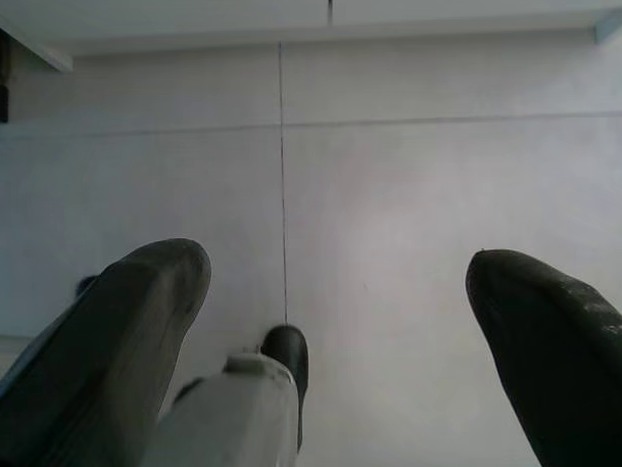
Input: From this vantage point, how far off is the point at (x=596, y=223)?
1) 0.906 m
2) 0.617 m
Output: 2) 0.617 m
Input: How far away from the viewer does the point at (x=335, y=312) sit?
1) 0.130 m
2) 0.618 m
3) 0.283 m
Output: 2) 0.618 m
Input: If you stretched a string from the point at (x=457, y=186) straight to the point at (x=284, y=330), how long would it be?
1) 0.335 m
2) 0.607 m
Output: 1) 0.335 m
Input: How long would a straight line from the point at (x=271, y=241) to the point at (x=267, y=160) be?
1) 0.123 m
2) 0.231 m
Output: 1) 0.123 m
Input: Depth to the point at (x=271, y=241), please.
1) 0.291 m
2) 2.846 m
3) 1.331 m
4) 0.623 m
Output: 4) 0.623 m
